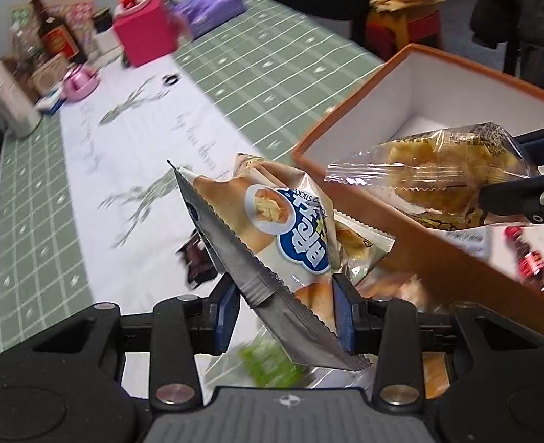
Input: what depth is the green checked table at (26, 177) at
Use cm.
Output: Depth: 68 cm.
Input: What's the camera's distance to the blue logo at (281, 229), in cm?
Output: That's 14 cm.
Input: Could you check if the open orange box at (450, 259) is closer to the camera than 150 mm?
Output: nope
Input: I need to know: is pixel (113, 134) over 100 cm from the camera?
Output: nope
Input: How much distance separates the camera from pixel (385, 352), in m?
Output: I'd estimate 0.08 m.
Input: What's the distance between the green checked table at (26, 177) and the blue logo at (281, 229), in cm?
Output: Approximately 75 cm.
